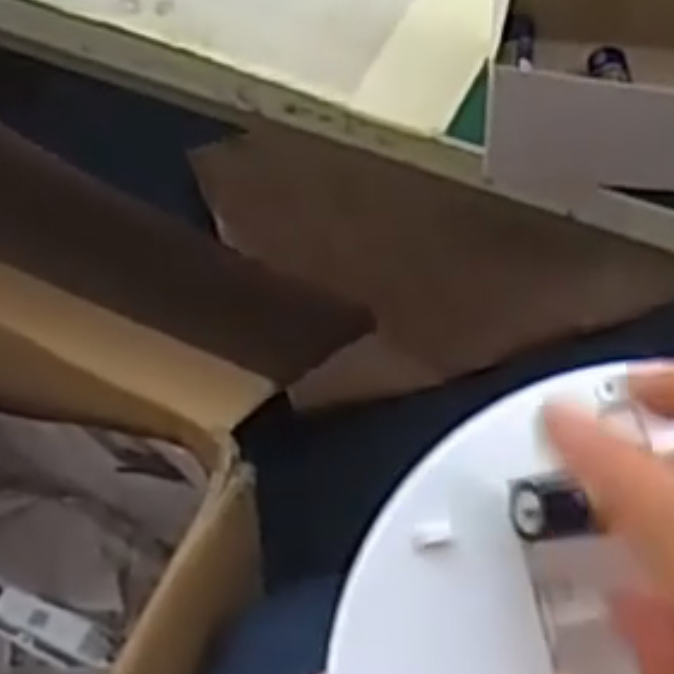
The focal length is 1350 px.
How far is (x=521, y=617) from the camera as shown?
0.285m

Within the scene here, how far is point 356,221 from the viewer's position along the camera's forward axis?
1.332 meters

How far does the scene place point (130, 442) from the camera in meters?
0.586

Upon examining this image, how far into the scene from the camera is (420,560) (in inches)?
11.24

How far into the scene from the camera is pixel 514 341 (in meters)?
1.306

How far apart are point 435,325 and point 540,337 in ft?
0.350

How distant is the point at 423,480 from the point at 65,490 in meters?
0.443

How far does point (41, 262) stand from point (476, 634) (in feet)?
1.608

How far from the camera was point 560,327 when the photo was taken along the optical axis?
1.291m

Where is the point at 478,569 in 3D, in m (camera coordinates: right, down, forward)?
(0.030, 0.050, 0.287)

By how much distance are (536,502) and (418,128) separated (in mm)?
201

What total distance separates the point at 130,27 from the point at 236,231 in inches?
35.20

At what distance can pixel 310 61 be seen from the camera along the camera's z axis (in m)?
0.470

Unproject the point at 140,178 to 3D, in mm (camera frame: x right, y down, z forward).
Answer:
(-192, -155, 1343)

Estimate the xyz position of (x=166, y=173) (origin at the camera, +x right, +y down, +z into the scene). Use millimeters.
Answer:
(-168, -161, 1354)

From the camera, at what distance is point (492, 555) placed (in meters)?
0.287

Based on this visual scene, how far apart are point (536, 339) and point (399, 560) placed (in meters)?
1.025

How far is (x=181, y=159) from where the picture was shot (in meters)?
1.360
